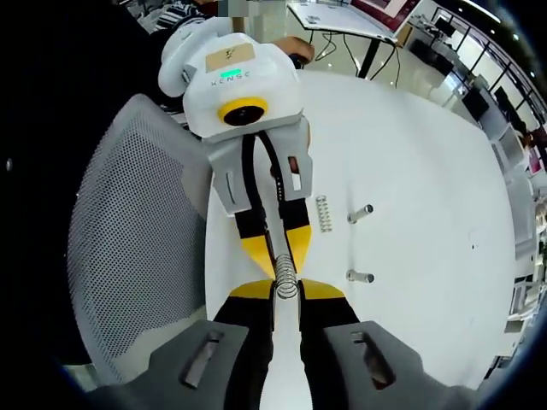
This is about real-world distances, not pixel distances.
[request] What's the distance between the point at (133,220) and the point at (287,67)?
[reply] 20.8 cm
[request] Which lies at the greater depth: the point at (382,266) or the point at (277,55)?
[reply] the point at (382,266)
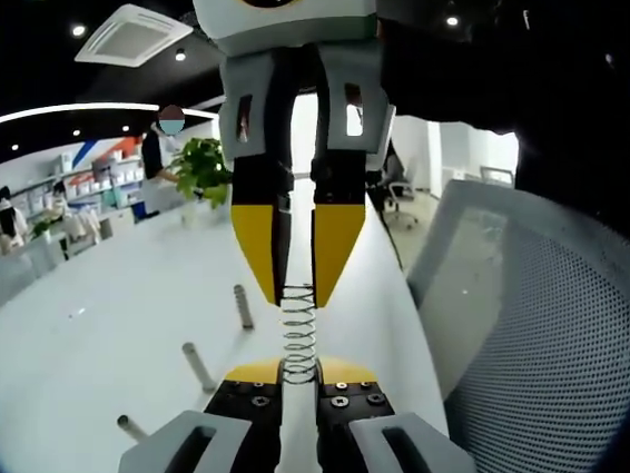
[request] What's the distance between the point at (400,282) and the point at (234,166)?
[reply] 30.5 cm
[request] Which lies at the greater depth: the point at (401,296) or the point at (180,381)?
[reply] the point at (401,296)
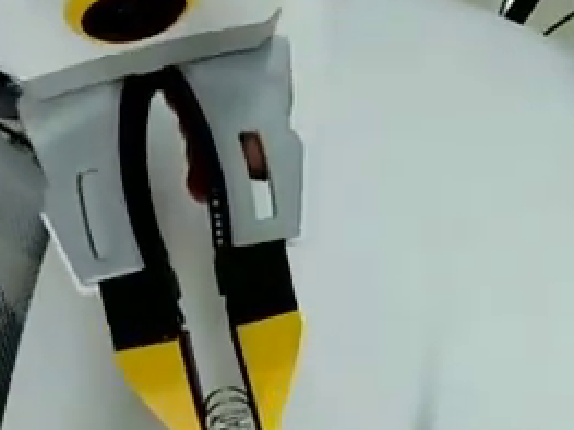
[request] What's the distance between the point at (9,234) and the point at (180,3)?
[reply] 19.2 cm
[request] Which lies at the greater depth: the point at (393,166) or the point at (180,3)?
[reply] the point at (393,166)
